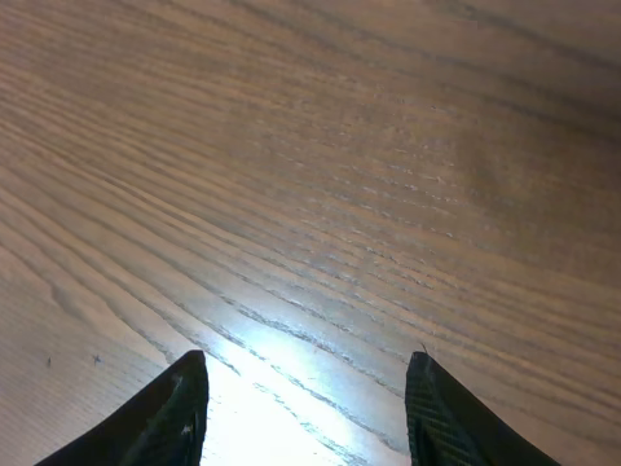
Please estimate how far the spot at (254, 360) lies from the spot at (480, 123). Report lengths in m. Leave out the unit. 0.169
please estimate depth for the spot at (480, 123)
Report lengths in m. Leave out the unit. 0.200
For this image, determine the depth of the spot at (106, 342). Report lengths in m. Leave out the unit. 0.259
